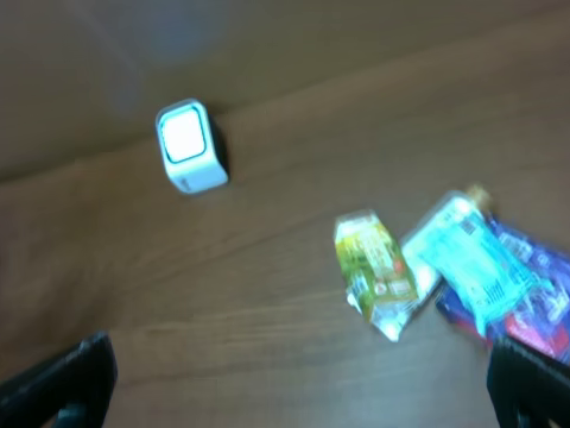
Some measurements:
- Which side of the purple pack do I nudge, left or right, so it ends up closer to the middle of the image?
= right
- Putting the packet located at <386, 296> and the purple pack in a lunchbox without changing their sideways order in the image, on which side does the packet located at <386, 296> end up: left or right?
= left
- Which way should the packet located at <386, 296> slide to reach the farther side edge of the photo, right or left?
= left
